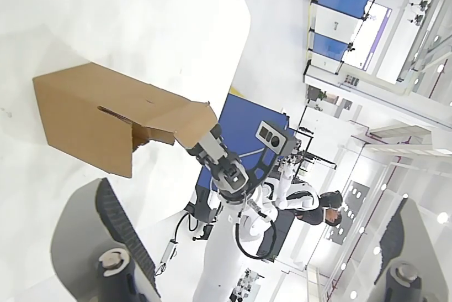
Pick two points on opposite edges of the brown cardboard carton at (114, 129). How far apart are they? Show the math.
Physical span ≈ 10.8 cm
Endpoints: (101, 169), (132, 78)
Span in pixels = sqrt((132 - 101)^2 + (169 - 78)^2) = 96 px
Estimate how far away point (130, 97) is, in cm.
27.4
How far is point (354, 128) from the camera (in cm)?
803.5
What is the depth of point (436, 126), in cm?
713.9
